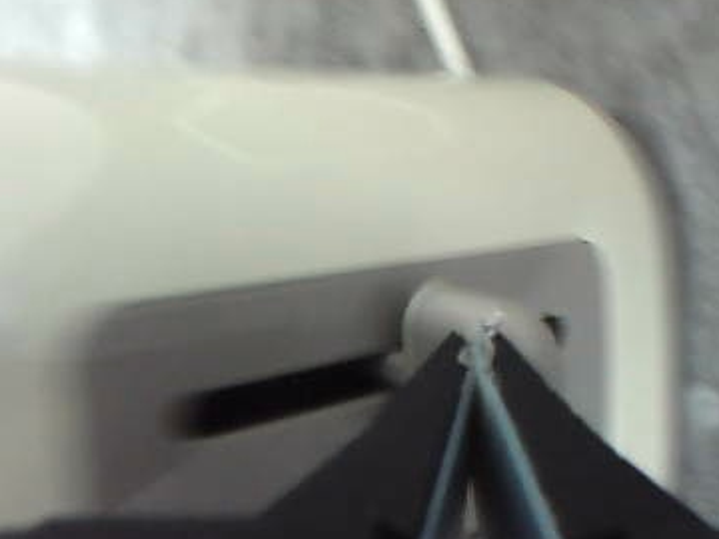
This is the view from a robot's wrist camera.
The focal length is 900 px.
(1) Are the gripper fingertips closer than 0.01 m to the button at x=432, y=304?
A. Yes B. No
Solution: B
